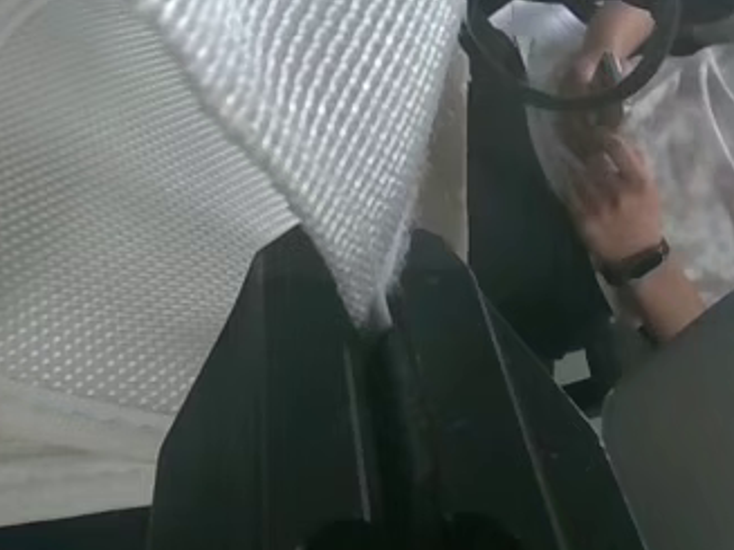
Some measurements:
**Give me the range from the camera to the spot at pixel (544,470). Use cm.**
Close to 6.3cm.

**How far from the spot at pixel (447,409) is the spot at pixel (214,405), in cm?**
Looks like 1.7cm.

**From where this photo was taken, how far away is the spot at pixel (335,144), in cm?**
Somewhere near 7.0cm.

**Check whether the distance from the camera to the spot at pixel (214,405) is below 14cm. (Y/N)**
Y

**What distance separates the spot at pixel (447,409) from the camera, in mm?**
Its depth is about 65mm.

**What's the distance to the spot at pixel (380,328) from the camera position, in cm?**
The spot at pixel (380,328) sits about 7.2cm away.

